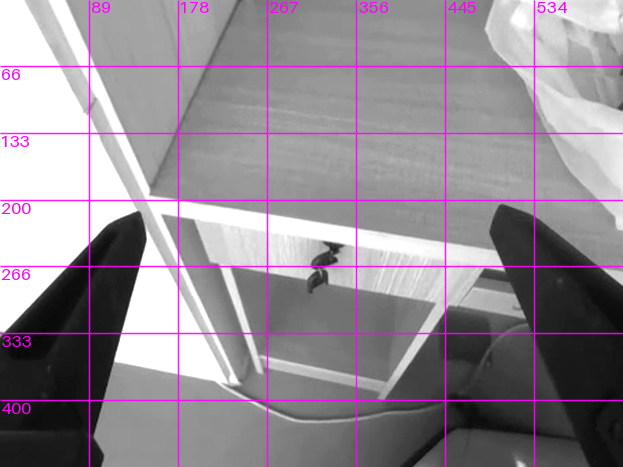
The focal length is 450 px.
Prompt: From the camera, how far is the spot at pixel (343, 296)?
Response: about 0.947 m

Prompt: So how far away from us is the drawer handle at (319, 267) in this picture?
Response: about 0.418 m

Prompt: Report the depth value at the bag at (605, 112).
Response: about 0.347 m

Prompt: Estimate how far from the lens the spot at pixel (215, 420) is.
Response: about 0.915 m

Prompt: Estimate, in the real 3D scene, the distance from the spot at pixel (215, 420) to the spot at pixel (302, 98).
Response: about 0.722 m

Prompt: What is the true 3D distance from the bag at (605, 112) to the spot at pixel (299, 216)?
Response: about 0.239 m

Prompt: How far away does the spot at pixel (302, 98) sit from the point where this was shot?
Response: about 0.461 m

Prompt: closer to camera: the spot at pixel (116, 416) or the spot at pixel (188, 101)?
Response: the spot at pixel (188, 101)

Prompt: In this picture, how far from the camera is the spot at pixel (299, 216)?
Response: about 0.380 m

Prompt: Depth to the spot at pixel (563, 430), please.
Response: about 0.932 m

